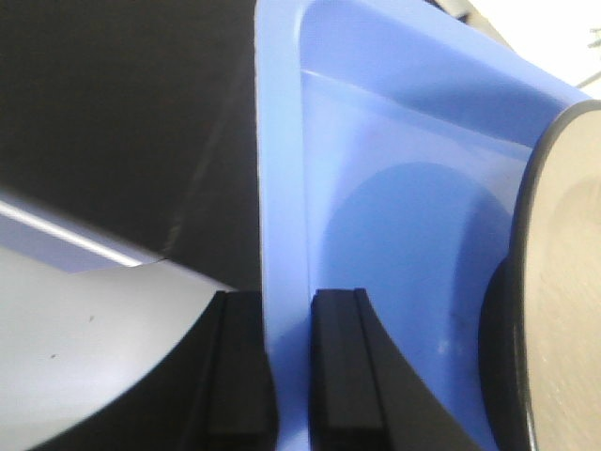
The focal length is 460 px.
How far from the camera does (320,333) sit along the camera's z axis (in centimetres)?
8.9

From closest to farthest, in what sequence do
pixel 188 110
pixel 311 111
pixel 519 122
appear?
pixel 311 111 < pixel 519 122 < pixel 188 110

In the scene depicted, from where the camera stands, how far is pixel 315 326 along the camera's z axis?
94 mm

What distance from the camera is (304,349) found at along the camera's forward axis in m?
0.096

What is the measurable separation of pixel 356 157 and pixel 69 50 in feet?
0.982

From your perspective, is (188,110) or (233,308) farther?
(188,110)

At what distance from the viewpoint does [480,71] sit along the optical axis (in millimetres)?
195

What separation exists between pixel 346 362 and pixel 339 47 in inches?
5.22

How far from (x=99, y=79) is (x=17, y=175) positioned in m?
0.105

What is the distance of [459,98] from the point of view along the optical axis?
208 mm

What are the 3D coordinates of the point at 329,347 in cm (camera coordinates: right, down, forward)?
(0.7, 2.5, 8.4)

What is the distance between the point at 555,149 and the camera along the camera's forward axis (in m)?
0.157

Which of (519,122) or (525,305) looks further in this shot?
(519,122)

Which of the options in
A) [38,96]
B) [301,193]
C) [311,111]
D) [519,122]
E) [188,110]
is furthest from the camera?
[188,110]

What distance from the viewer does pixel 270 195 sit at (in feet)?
0.389

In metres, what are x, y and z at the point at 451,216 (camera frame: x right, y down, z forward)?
(0.070, 0.004, 0.203)

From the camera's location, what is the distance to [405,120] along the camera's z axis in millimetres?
209

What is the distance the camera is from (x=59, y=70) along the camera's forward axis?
33.4cm

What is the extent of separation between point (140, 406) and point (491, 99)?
19.9cm

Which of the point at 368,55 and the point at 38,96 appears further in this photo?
the point at 38,96

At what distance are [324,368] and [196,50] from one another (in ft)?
1.557

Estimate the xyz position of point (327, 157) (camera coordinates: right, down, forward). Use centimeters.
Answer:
(1.4, -1.9, 18.0)

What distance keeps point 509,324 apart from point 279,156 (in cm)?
7.8
